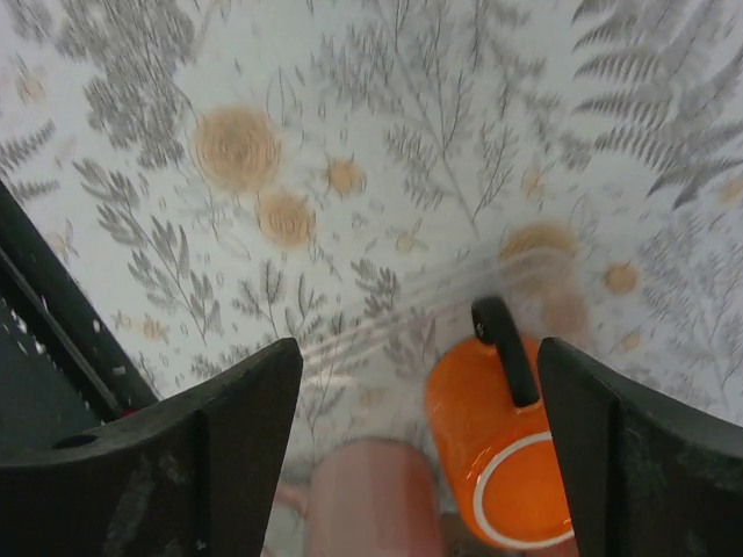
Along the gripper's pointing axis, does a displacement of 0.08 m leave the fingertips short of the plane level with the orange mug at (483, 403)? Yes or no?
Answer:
No.
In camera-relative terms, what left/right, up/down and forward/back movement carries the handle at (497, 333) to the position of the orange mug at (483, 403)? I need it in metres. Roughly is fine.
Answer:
Left 0.01 m, then down 0.03 m, then back 0.00 m.
